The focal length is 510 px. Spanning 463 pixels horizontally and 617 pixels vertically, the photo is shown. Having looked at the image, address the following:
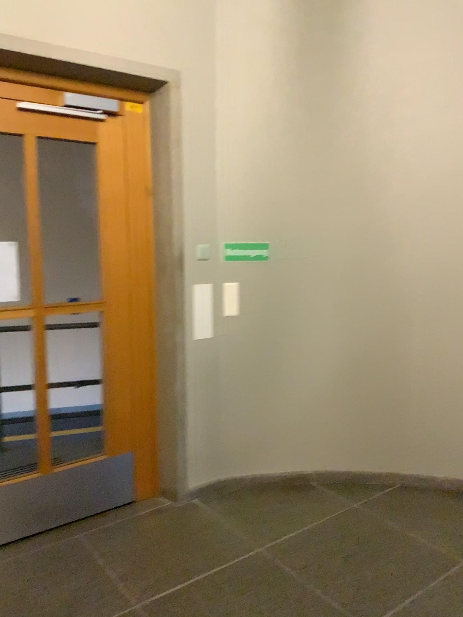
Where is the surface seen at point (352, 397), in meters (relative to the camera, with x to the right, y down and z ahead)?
(0.78, 0.61, 3.29)

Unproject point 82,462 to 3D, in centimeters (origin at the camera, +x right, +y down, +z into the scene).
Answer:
(-82, 89, 285)

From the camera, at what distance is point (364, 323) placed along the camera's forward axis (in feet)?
10.6

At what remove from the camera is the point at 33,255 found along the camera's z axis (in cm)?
256

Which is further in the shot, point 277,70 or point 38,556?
point 277,70

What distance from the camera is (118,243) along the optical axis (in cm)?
287

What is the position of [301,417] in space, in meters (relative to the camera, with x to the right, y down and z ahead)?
(0.46, 0.74, 3.30)

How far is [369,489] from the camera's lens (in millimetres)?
3195

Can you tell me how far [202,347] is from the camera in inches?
122

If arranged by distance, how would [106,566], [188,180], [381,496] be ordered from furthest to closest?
[381,496] → [188,180] → [106,566]

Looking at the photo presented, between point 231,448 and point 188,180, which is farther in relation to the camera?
point 231,448

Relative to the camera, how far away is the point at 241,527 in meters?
2.79

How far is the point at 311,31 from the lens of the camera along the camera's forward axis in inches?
119

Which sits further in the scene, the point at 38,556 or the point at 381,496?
the point at 381,496

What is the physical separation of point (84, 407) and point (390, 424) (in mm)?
2288

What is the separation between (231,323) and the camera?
315cm

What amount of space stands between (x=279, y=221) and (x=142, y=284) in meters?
0.91

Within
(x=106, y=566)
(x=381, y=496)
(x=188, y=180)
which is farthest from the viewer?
(x=381, y=496)

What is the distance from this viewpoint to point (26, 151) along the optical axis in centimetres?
251

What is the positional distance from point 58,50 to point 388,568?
2894 mm

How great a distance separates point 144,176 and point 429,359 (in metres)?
2.05

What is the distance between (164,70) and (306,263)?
137 cm

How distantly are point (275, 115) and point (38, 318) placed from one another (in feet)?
5.82
